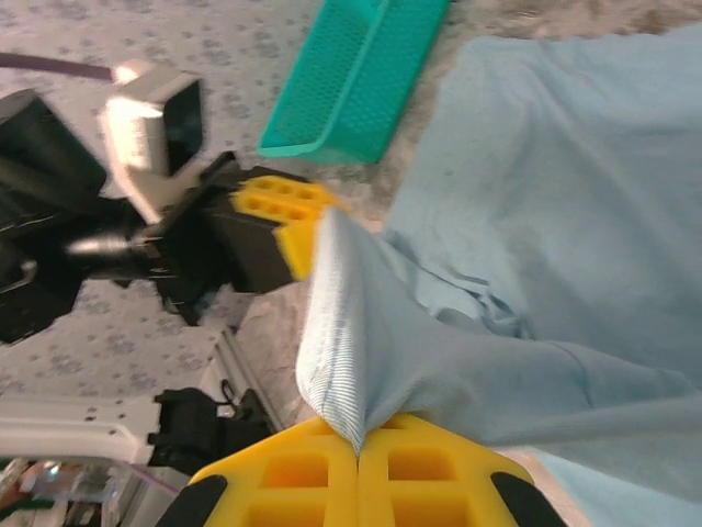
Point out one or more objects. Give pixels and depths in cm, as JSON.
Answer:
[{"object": "basket", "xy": [357, 77], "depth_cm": 52.3}]

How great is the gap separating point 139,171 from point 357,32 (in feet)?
2.163

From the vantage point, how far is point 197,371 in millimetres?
829

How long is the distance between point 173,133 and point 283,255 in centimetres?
8.0

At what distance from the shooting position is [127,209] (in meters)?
0.263

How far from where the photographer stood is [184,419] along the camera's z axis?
1.594 feet

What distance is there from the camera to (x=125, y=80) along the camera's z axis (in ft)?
0.663

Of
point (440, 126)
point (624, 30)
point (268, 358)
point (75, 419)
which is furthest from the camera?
point (268, 358)

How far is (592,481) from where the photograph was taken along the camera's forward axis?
237mm

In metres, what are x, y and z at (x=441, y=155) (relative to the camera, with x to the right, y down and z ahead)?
(0.103, -0.126, 0.496)

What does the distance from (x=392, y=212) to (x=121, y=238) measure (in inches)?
13.25

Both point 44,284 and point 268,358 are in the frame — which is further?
point 268,358

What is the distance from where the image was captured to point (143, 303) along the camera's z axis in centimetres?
74.8

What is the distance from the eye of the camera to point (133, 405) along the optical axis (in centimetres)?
47.2

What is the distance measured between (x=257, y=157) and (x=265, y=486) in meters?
0.755

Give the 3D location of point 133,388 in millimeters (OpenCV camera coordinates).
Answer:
(-402, 227, 779)

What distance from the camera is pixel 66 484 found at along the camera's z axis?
95.6cm

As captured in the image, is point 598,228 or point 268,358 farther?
point 268,358
